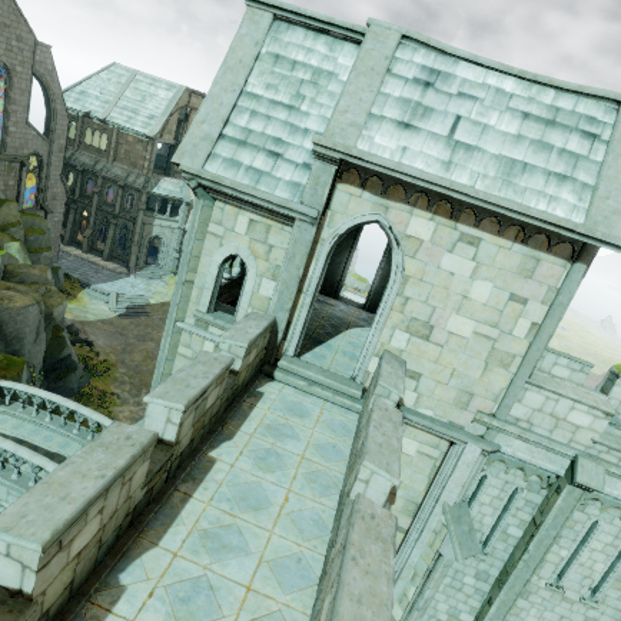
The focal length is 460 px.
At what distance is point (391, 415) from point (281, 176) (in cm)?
615

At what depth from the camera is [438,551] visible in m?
12.3

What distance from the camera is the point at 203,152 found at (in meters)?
11.1

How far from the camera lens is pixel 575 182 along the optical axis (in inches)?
378

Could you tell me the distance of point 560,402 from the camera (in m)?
11.1

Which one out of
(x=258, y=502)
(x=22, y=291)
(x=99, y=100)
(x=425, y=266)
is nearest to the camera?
(x=258, y=502)

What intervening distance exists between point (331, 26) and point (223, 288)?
8.27m

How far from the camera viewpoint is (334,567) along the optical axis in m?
5.81

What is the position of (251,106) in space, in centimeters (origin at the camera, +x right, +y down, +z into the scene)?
(-150, -518, 1151)

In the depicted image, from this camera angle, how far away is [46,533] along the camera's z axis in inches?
178

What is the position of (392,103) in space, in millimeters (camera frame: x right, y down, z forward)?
(1840, -4650, 10152)

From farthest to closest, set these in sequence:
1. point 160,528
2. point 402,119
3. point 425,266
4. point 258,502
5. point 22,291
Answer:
1. point 22,291
2. point 425,266
3. point 402,119
4. point 258,502
5. point 160,528

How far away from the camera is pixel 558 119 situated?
9.88m

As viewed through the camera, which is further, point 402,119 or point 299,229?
point 299,229

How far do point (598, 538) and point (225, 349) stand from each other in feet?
36.0

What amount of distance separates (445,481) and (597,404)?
13.7 ft

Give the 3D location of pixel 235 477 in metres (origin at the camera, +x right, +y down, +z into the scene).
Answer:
(-1.34, 2.97, 8.26)

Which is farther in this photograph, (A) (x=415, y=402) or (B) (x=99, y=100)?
(B) (x=99, y=100)

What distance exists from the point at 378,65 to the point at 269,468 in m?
8.98

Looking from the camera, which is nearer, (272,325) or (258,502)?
(258,502)

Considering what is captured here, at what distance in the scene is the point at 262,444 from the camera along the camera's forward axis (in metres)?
9.34

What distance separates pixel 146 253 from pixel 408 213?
47.0 m

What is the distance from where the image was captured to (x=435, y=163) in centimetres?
983
